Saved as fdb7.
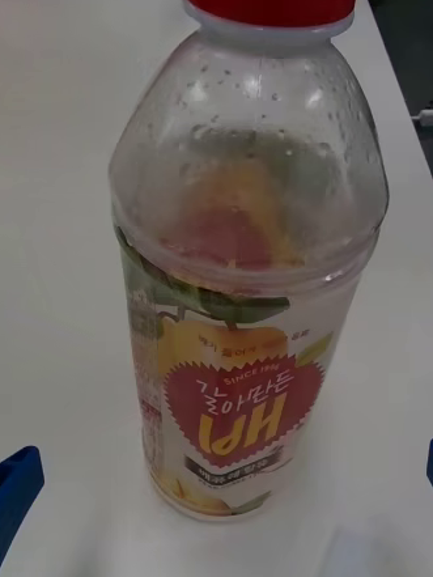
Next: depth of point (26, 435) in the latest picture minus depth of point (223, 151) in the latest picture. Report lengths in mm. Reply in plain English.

By about 134 mm.

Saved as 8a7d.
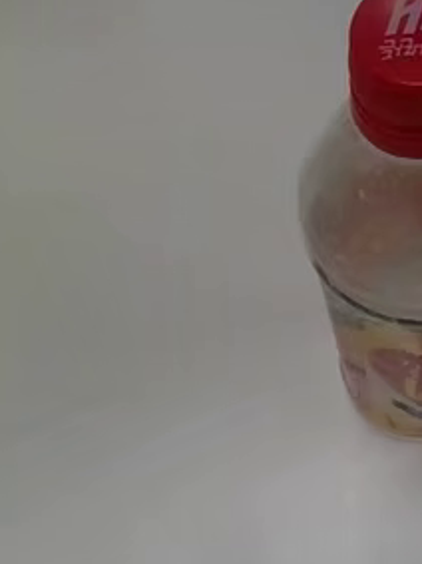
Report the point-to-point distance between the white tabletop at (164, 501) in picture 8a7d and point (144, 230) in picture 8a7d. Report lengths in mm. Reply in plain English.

It's about 138 mm.

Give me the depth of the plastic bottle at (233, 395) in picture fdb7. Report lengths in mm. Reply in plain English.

Depth: 143 mm.

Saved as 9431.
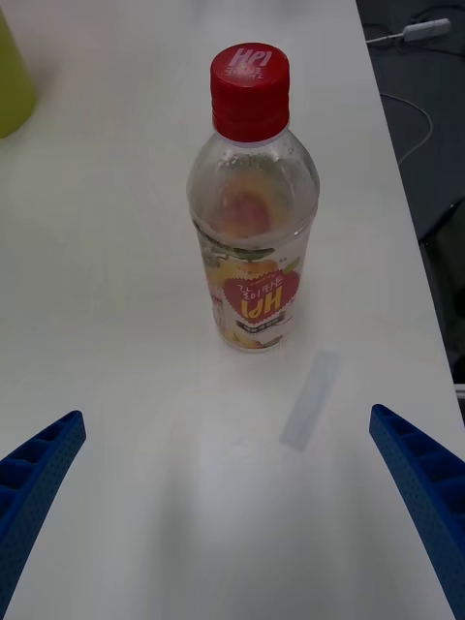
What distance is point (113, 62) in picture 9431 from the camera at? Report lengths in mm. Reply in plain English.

509 mm, roughly.

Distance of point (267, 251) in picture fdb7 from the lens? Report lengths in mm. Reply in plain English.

109 mm, roughly.

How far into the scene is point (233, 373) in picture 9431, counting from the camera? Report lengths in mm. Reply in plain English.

Roughly 305 mm from the viewpoint.

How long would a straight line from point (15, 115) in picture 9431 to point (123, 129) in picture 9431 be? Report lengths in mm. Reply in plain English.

Somewhere around 132 mm.

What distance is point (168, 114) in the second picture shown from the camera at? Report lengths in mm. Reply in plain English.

Its depth is about 429 mm.

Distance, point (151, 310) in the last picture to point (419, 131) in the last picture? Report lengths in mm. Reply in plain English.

About 1693 mm.

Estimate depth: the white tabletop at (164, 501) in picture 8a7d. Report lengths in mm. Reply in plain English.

Approximately 344 mm.

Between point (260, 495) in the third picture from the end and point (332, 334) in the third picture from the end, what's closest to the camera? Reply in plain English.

Point (332, 334) in the third picture from the end is nearer the lens.

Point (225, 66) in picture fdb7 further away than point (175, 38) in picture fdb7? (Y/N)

N.

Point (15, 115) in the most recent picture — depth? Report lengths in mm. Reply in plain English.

Around 451 mm.

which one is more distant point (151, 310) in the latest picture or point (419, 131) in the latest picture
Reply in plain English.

It would be point (419, 131) in the latest picture.

